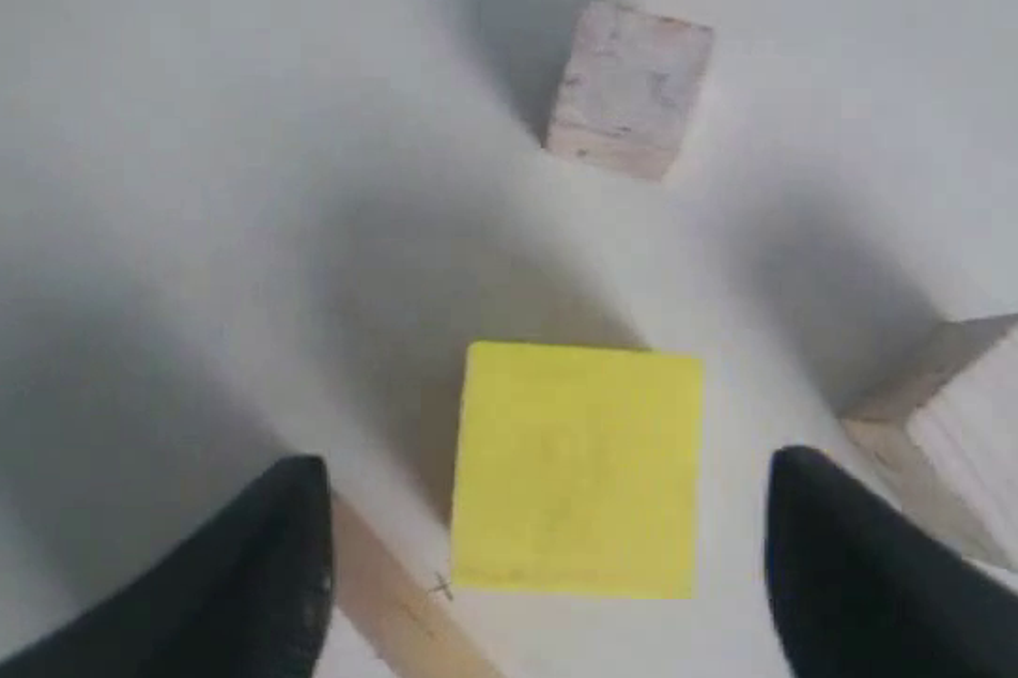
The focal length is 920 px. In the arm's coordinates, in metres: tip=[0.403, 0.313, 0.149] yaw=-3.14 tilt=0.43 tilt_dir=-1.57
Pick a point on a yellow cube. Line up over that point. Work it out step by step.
Yellow cube: at (581, 438)
Spot straight below the gripper: (535, 429)
Error right in the image ~ 0.012 m
Error up in the image ~ -0.002 m
Image right, in the arm's axes = (cos(yaw), sin(yaw)) = (cos(-3.14), sin(-3.14)) = (-1.000, -0.002)
Image up, in the arm's axes = (-sin(yaw), cos(yaw)) = (0.002, -1.000)
Move = error right * image right + error up * image up = 0.012 * (-1.000, -0.002) + (-0.002) * (0.002, -1.000) = (-0.012, 0.002) m
Target = tip + move = (0.403, 0.313) + (-0.012, 0.002) = (0.391, 0.315) m
Distance to move = sqrt((-0.012)**2 + 0.002**2) = 0.012 m
Lined up before moving (within 0.02 m)? 0.012 < 0.02, so yes
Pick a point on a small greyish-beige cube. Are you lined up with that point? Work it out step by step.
Small greyish-beige cube: at (635, 72)
Spot straight below the gripper: (535, 429)
Error right in the image ~ 0.028 m
Error up in the image ~ 0.099 m
Image right, in the arm's axes = (cos(yaw), sin(yaw)) = (cos(-3.14), sin(-3.14)) = (-1.000, -0.002)
Image up, in the arm's axes = (-sin(yaw), cos(yaw)) = (0.002, -1.000)
Move = error right * image right + error up * image up = 0.028 * (-1.000, -0.002) + 0.099 * (0.002, -1.000) = (-0.028, -0.099) m
Target = tip + move = (0.403, 0.313) + (-0.028, -0.099) = (0.375, 0.214) m
Distance to move = sqrt((-0.028)**2 + (-0.099)**2) = 0.103 m
Lined up (within 0.02 m)? 0.103 >= 0.02, so no
